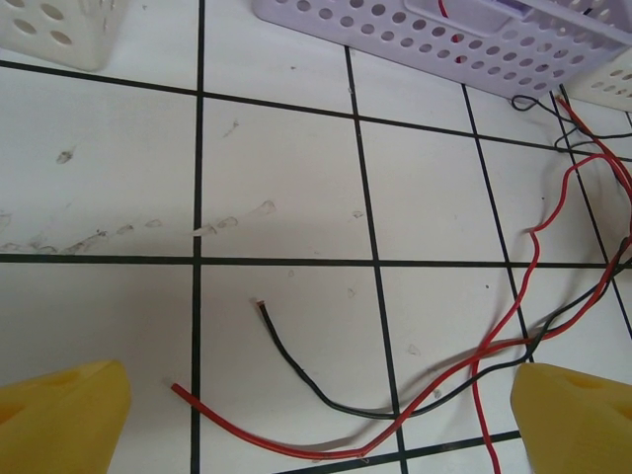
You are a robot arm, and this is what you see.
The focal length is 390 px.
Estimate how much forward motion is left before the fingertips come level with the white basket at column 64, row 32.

~13.3 centimetres

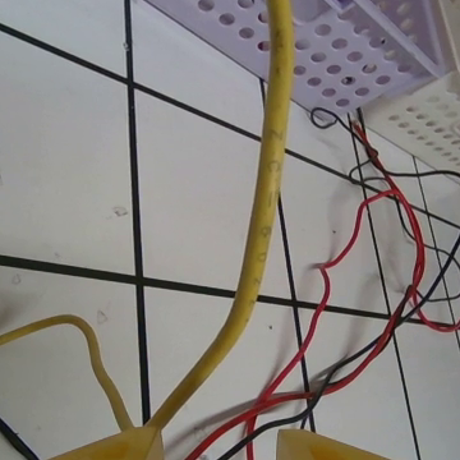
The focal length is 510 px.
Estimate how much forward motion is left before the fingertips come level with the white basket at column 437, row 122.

~33.4 centimetres

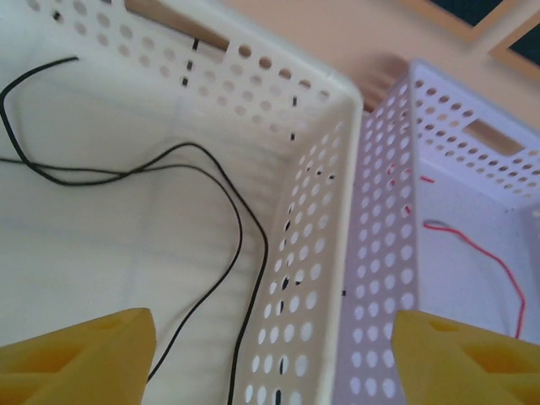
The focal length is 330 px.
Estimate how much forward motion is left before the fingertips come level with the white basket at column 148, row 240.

~10.3 centimetres

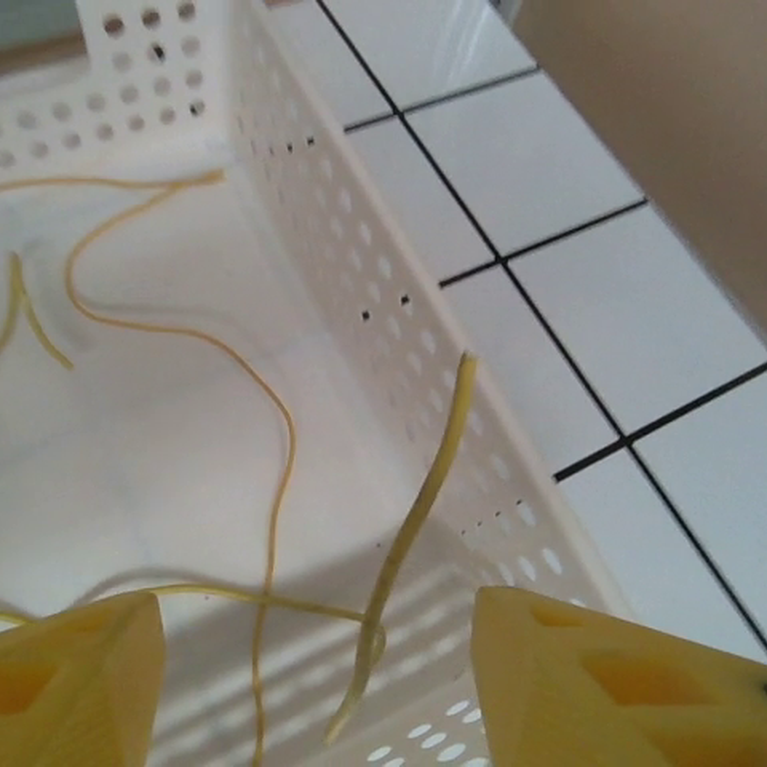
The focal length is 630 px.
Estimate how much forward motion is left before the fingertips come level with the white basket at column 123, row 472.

~13.6 centimetres

